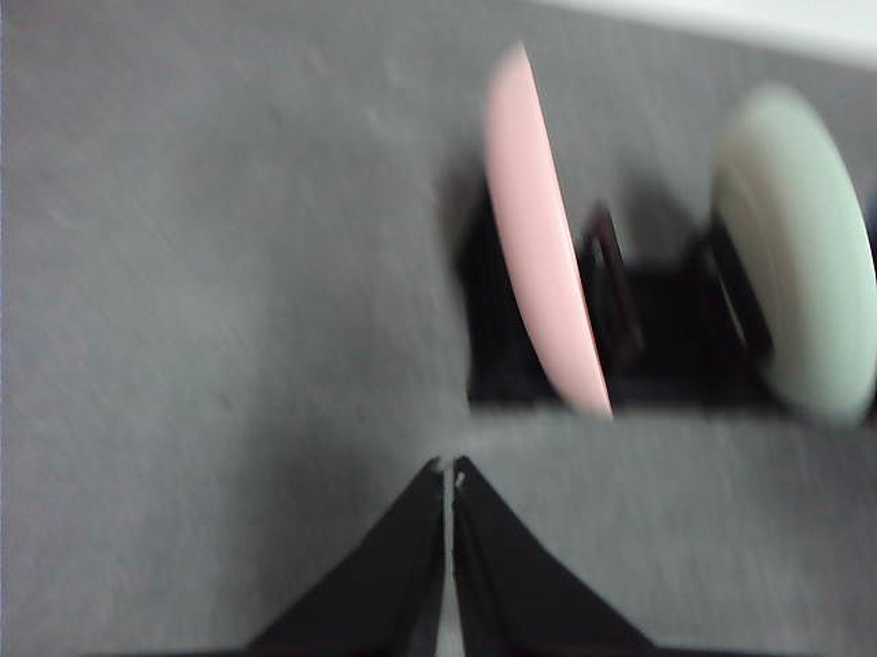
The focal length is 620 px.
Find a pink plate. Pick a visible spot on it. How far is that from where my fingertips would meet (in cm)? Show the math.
Where the fingertips would meet: at (453, 478), depth ≈ 12.3 cm
Pink plate: at (522, 177), depth ≈ 26.2 cm
Ahead = object depth - fingertip depth = 26.2 - 12.3 = 13.9 cm
Right of the fingertips ≈ 3.0 cm
Down from the fingertips ≈ -9.4 cm
Straight-line distance = sqrt(ahead^2 + right^2 + down^2) = sqrt(13.9^2 + 3.0^2 + (-9.4)^2) = 17.0 cm
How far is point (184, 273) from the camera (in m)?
0.38
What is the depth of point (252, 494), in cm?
32.1
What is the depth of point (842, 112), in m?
0.68
